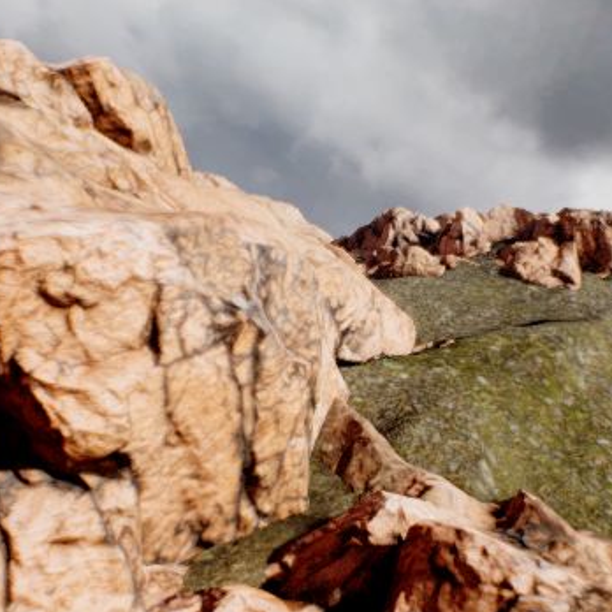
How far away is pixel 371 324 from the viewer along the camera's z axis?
5218 centimetres

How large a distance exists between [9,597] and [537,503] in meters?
25.8

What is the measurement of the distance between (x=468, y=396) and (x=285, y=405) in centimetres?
2120

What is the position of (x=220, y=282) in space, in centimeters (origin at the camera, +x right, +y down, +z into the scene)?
(-372, -90, 2654)

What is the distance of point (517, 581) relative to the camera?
1916 centimetres

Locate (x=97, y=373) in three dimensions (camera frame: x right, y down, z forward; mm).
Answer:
(-7633, 2676, 21866)

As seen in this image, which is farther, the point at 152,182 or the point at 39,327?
the point at 152,182

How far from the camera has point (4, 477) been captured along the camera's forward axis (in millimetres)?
21553

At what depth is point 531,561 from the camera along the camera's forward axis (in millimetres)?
19913

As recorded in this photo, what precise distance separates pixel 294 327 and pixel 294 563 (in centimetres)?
1202

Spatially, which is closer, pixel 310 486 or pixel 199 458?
pixel 199 458

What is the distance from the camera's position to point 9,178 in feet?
95.9

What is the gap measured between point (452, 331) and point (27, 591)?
58.3 meters

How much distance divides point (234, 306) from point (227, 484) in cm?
852

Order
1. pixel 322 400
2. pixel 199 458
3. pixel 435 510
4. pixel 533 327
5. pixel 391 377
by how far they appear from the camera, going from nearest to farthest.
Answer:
pixel 199 458 → pixel 435 510 → pixel 322 400 → pixel 391 377 → pixel 533 327

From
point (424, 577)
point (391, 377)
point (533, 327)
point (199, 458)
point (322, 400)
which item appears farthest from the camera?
point (533, 327)

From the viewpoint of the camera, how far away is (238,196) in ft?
163

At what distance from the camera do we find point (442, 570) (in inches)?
799

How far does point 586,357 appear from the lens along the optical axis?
57375 mm

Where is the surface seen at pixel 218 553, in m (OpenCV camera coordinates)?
(-4.18, 12.12, 26.77)

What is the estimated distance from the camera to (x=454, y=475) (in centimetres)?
3479

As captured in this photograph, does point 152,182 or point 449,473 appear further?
point 152,182

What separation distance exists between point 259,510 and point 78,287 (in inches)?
568
